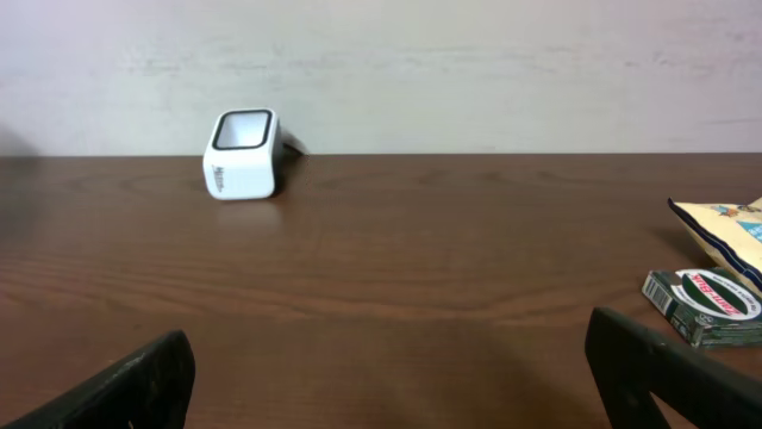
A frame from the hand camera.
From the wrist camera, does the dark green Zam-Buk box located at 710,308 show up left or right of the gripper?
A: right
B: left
A: right
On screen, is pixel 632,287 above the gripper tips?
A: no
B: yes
B: yes
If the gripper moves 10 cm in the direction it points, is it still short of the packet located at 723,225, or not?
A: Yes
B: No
A: Yes
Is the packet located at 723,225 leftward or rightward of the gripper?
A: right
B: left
A: right
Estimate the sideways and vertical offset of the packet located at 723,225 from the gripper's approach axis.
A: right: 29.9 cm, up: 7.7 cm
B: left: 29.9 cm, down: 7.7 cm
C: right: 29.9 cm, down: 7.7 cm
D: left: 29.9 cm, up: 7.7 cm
C: right: 29.9 cm, down: 7.7 cm
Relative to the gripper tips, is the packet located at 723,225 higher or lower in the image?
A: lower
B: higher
B: higher
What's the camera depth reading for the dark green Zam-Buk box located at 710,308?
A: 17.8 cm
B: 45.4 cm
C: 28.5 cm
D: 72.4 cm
C: 28.5 cm
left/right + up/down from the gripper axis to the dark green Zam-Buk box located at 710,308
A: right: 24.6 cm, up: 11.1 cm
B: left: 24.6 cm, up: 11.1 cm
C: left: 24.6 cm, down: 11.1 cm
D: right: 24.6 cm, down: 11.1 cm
D: right: 24.6 cm, down: 11.1 cm
